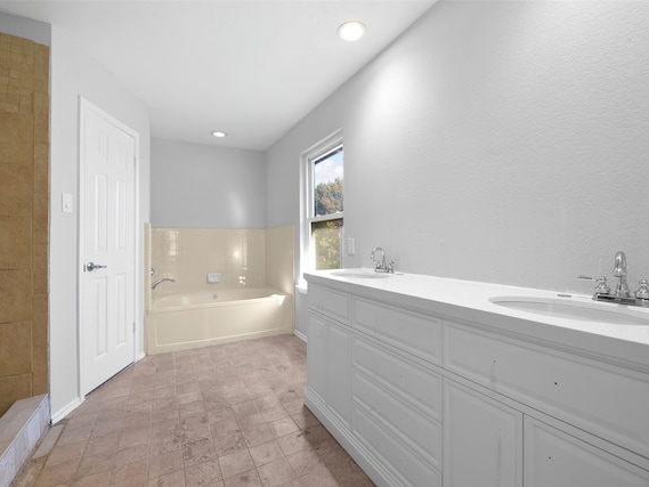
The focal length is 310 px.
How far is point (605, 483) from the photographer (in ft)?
2.37

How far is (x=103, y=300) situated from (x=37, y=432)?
3.19ft

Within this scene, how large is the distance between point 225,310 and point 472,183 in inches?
113

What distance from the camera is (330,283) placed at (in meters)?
1.85

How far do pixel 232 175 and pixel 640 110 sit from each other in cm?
433

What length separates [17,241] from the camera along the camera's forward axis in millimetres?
1875

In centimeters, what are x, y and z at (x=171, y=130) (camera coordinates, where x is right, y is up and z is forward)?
(-190, 140, 392)

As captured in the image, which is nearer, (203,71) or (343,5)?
(343,5)

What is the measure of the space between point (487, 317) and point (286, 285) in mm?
3181

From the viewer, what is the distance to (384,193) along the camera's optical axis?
2263 millimetres

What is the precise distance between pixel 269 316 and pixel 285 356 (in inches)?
29.7

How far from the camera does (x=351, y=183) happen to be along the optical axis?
264 centimetres

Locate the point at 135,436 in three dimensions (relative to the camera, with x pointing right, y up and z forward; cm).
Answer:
(-112, -114, 187)

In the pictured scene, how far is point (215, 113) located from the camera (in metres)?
3.43

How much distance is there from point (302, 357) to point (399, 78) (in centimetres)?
253

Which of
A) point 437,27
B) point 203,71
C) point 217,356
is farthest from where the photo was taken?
point 217,356

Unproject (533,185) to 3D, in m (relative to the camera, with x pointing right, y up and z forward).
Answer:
(0.92, 0.26, 1.38)

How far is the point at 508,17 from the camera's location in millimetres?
1480

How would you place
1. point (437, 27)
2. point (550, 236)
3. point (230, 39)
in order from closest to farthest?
point (550, 236) → point (437, 27) → point (230, 39)

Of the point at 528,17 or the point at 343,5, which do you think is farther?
the point at 343,5

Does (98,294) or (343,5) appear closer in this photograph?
(343,5)

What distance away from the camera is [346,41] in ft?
7.20

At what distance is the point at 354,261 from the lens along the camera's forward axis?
265 cm
